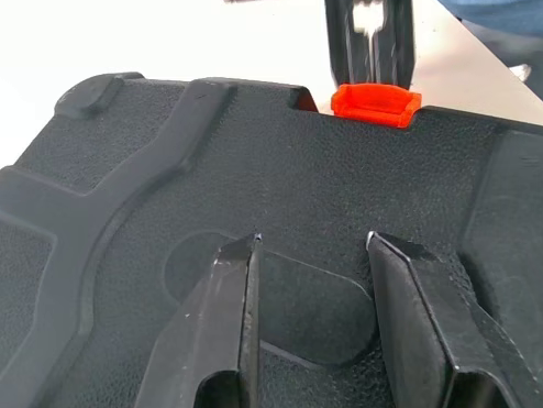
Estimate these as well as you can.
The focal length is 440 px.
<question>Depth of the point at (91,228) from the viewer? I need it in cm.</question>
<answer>13.7</answer>
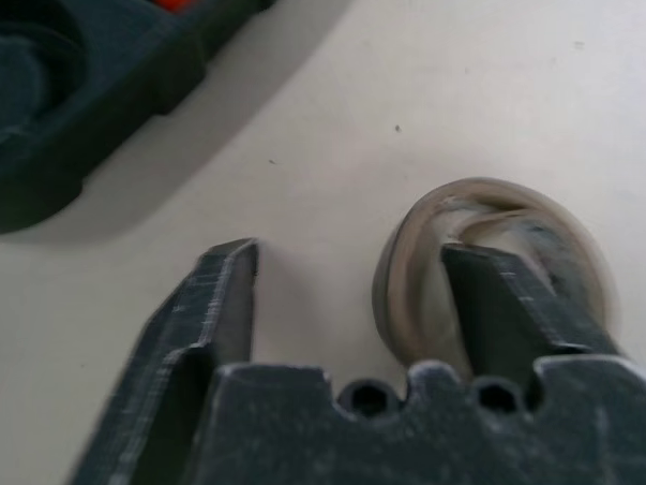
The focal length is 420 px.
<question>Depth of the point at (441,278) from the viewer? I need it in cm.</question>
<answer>10.8</answer>
